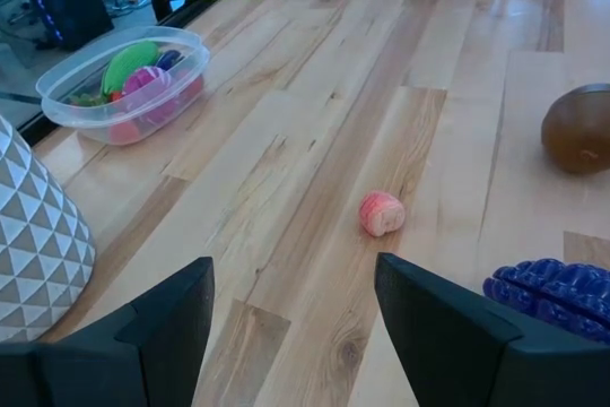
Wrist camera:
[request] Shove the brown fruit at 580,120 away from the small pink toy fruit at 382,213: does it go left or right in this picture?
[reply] Right.
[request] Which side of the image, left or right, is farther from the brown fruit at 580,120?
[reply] Left.
